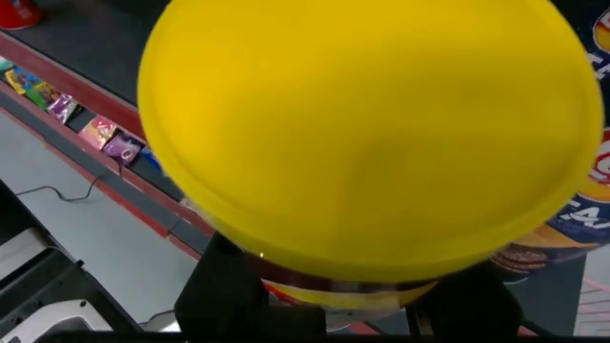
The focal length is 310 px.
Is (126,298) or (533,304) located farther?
(126,298)

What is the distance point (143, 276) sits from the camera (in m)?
1.17

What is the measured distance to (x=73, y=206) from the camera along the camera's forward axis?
134.4cm

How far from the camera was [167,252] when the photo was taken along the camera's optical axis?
1201 millimetres

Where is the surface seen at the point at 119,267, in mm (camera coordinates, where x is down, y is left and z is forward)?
(352, 699, 1193)

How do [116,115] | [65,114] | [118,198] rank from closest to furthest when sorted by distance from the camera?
1. [116,115]
2. [65,114]
3. [118,198]

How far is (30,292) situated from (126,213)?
0.95m

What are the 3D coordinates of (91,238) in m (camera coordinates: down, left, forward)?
(0.258, 0.857, 1.266)

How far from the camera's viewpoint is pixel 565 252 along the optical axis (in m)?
0.18

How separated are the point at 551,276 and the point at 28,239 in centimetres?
63.7

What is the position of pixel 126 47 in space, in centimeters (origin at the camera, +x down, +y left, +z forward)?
(-19.2, 26.6, 47.0)

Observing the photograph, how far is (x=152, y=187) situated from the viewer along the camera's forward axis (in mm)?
813

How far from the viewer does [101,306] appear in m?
0.42

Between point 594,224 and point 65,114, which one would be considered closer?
point 594,224

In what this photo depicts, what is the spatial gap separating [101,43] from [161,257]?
91.0cm

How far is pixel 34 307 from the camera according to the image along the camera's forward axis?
408 millimetres

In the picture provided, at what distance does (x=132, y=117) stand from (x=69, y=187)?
50.76 inches

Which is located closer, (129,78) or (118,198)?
(129,78)

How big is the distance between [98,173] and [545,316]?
1.53 meters

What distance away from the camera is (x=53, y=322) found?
1.298 ft

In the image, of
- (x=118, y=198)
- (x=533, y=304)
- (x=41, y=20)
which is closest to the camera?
(x=533, y=304)

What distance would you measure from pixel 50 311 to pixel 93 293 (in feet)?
0.15

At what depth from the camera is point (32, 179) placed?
1.42 meters
